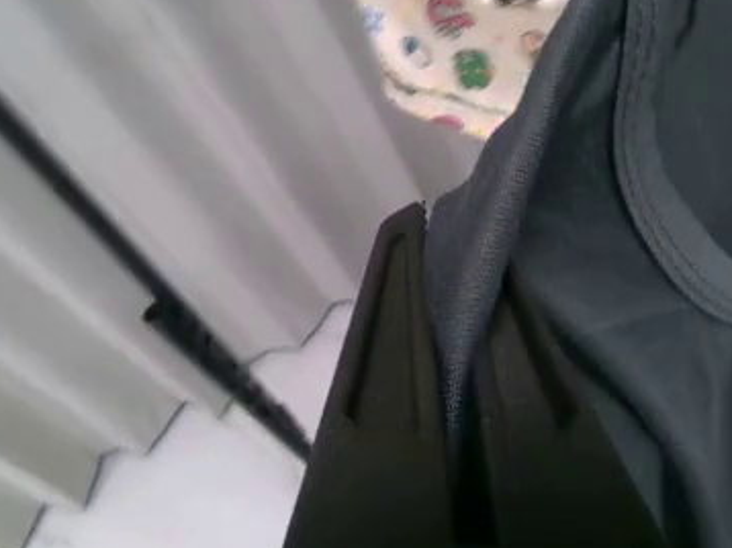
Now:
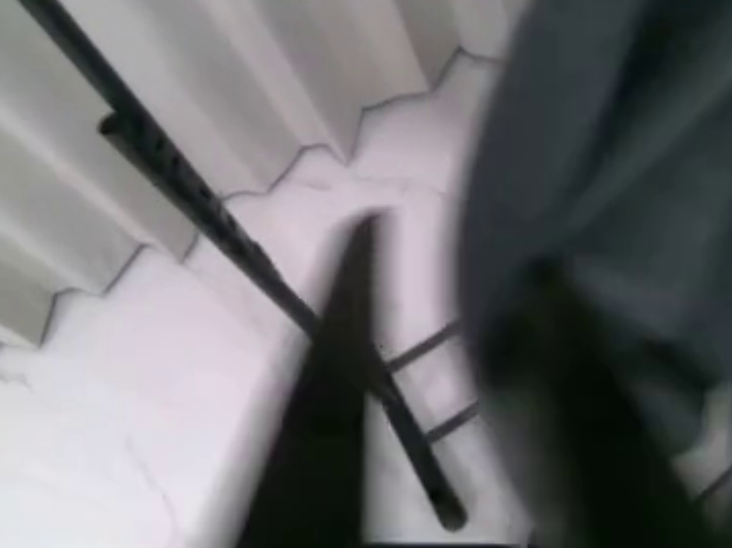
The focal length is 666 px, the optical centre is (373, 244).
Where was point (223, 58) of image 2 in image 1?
[256, 228]
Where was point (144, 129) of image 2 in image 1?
[180, 315]
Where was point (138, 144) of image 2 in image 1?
[175, 328]
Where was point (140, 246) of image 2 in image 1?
[181, 404]
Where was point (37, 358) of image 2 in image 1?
[82, 519]
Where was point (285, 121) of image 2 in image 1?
[314, 281]
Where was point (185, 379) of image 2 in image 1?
[222, 536]
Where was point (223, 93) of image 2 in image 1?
[257, 259]
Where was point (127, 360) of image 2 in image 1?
[167, 519]
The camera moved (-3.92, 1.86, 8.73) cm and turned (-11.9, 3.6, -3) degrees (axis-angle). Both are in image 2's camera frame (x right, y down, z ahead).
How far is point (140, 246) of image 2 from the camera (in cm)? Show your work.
In image 1: (181, 404)
Lens distortion: small
Corrected for the turn = (181, 404) rotated by (11.9, -3.6, 3) degrees = (136, 253)
Parallax in y = 253 - 246 = 7 px, too small to triangulate
Depth: about 145.6 cm
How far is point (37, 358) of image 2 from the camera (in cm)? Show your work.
In image 1: (82, 519)
Lens distortion: small
Corrected for the turn = (82, 519) rotated by (11.9, -3.6, 3) degrees = (39, 358)
Parallax in x = 39 - 37 = 2 px, too small to triangulate
Depth: about 139.3 cm
